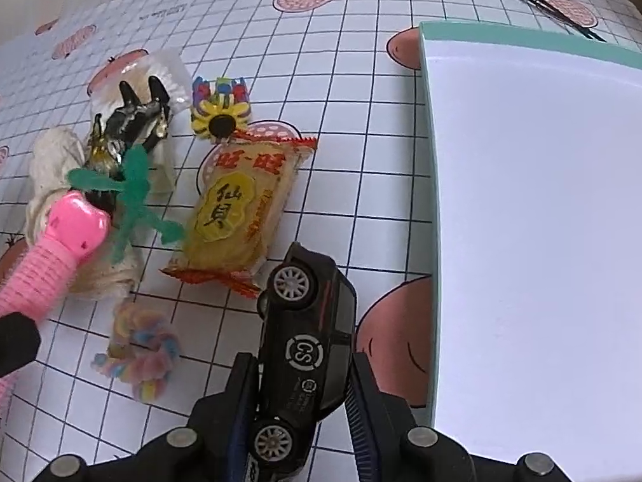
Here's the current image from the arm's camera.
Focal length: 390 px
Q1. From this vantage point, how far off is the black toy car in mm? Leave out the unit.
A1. 107

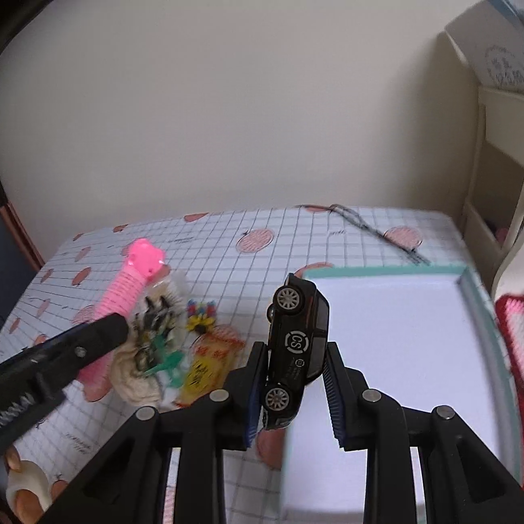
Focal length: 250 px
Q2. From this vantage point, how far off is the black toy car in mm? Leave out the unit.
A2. 108

